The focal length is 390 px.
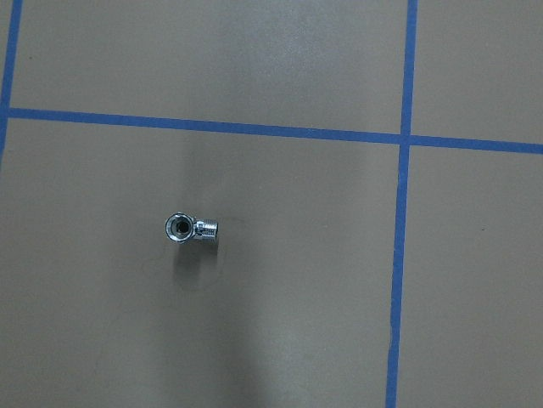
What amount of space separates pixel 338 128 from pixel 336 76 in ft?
0.17

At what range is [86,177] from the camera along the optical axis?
0.39 meters

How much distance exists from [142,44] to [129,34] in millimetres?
17

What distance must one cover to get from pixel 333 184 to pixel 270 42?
6.19 inches

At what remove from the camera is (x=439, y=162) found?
390mm

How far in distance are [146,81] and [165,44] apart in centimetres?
4.2

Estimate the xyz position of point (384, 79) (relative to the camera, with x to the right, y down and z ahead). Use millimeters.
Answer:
(114, -124, 395)

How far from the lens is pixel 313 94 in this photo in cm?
39.3

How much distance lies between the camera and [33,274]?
38.0 cm

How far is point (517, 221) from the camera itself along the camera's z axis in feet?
1.27

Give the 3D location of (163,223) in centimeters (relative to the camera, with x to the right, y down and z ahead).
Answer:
(-10.7, 2.0, 38.5)

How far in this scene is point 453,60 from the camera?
0.40 metres

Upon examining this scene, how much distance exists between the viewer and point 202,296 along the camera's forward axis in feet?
1.25

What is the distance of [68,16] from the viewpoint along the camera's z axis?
0.40 meters

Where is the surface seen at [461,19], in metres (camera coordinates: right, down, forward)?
(0.195, -0.187, 0.399)

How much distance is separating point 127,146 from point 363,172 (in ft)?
0.77

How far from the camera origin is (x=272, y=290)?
1.252 feet

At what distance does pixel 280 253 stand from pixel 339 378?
13.2cm
